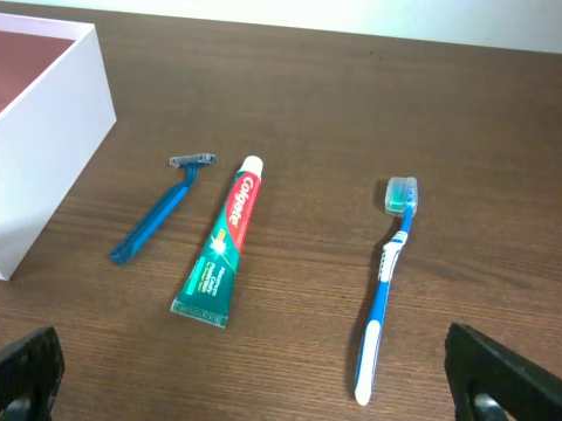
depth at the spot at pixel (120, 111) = 0.374 m.
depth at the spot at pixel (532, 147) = 0.403 m.
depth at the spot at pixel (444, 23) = 0.555 m.
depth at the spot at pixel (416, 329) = 0.249 m.
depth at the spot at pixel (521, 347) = 0.250 m.
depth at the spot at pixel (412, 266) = 0.284 m.
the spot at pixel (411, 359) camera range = 0.235 m.
